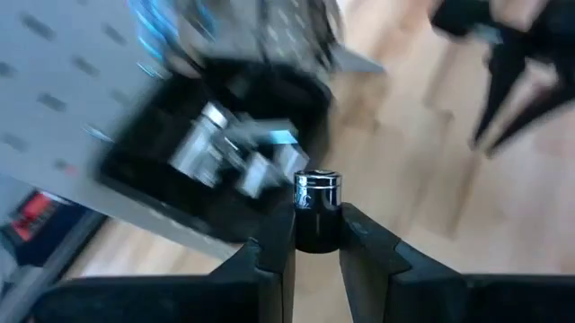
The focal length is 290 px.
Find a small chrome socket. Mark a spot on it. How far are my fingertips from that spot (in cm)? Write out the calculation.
Where the fingertips would meet: at (317, 215), depth ~ 11.0 cm
Small chrome socket: at (316, 192), depth ~ 9.3 cm
Ahead = object depth - fingertip depth = 9.3 - 11.0 = -1.7 cm
Right of the fingertips ~ -0.2 cm
Down from the fingertips ~ -1.0 cm
Straight-line distance = sqrt(ahead**2 + right**2 + down**2) = sqrt((-1.7)**2 + (-0.2)**2 + (-1.0)**2) = 2.0 cm
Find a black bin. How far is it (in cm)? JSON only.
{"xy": [158, 178], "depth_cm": 18.1}
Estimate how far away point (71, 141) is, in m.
0.152
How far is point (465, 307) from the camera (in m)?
0.037
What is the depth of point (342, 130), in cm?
39.0
